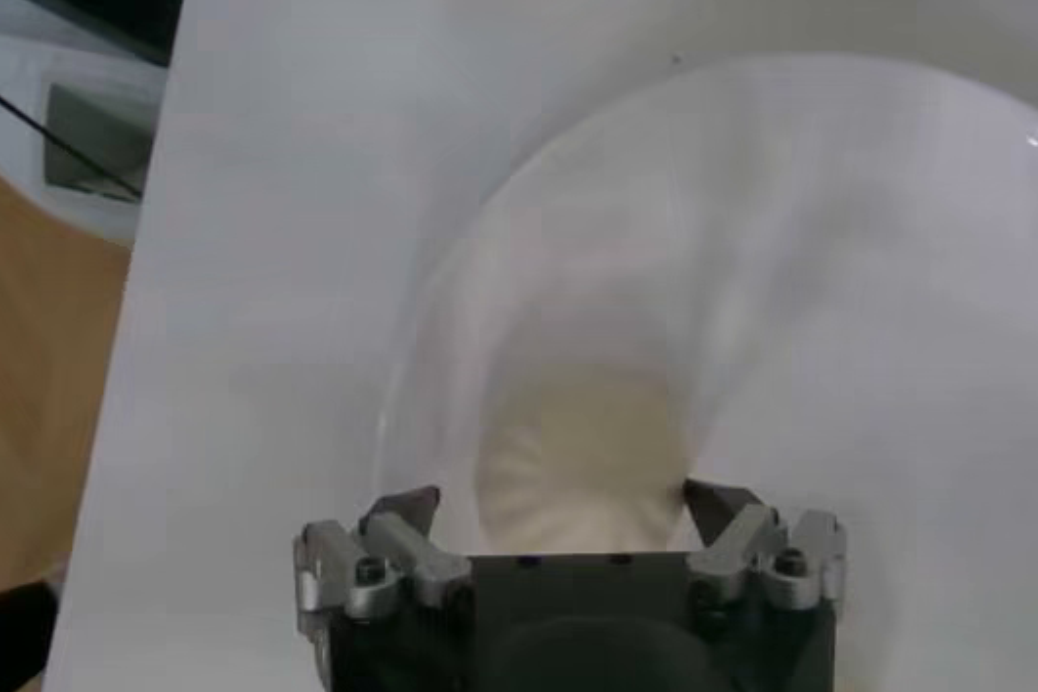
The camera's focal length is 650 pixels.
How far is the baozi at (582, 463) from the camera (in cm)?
25.1
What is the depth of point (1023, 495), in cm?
24.7
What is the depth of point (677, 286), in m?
0.249
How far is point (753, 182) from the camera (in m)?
0.243
